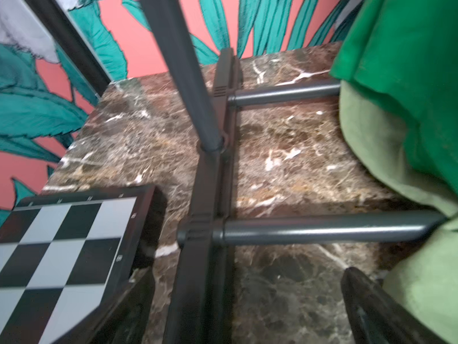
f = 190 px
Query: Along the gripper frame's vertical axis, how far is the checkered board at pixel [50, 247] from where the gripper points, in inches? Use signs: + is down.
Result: 1.5
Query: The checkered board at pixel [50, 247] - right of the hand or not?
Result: Nope.
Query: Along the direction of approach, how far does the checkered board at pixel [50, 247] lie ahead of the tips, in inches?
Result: 2.0
